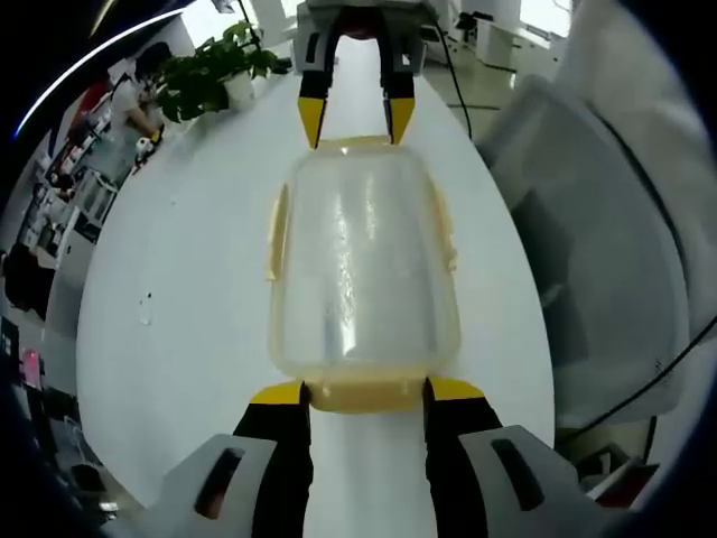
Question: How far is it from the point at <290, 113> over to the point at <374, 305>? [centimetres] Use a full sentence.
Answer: A string stretched from the point at <290, 113> to the point at <374, 305> would measure 49.1 centimetres.

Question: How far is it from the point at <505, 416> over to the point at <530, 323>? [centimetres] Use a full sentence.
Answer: A string stretched from the point at <505, 416> to the point at <530, 323> would measure 10.9 centimetres.

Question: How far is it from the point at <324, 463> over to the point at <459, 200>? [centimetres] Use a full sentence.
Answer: A string stretched from the point at <324, 463> to the point at <459, 200> would measure 35.9 centimetres.

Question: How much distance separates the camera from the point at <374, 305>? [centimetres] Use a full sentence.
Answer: In camera coordinates, the point at <374, 305> has a depth of 19.2 centimetres.

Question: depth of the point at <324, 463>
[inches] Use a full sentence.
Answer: The depth of the point at <324, 463> is 7.4 inches.

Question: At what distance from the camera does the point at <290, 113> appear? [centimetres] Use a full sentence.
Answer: From the lens, the point at <290, 113> is about 44.0 centimetres away.

